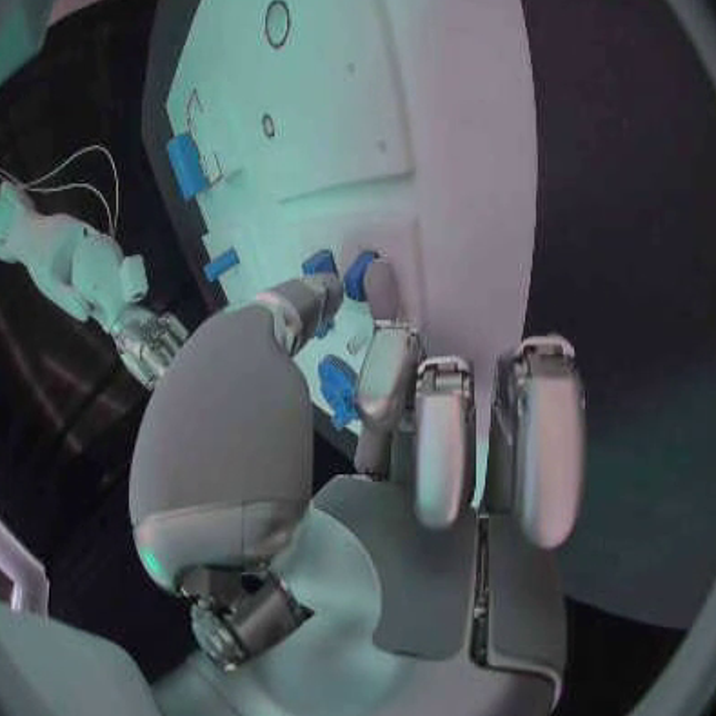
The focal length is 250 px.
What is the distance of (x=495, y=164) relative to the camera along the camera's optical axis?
0.07m

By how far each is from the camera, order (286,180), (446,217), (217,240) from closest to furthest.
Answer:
(446,217), (286,180), (217,240)

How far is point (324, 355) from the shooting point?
0.23 m

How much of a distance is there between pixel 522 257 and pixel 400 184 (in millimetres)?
60

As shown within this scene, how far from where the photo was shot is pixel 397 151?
0.09m

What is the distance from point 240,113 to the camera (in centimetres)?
12.5

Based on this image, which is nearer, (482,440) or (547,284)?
(547,284)

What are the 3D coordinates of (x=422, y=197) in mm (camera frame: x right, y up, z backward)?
(30, 57, -99)

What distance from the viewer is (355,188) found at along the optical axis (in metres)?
0.12

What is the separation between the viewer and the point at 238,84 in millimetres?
111

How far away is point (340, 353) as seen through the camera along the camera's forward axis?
21.2 cm

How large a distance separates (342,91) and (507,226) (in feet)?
0.28

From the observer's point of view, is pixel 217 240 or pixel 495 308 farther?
pixel 217 240

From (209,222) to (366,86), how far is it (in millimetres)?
282

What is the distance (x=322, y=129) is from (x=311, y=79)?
22 millimetres

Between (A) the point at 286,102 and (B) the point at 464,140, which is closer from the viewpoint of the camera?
(B) the point at 464,140

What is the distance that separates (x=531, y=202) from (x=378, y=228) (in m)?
0.07

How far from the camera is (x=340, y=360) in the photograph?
0.709 feet

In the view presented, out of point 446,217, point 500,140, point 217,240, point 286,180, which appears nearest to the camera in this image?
point 500,140

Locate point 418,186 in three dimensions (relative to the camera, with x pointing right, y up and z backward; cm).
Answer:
(2.8, 6.1, -9.7)

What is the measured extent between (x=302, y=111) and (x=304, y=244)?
0.07 metres

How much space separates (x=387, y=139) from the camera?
86 millimetres

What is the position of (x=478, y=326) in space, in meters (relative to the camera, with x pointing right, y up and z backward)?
(0.061, 0.012, -0.115)
